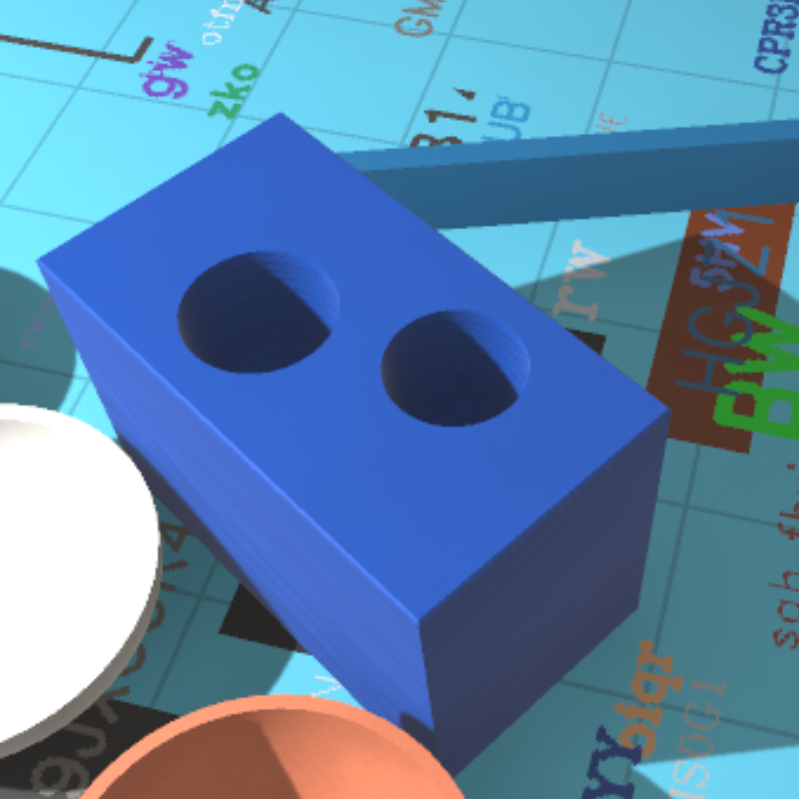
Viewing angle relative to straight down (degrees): 38
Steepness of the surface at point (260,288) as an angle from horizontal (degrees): 90
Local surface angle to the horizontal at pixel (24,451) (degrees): 65
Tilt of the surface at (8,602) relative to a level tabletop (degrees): 0
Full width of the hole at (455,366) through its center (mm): 28
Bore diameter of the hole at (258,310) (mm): 32
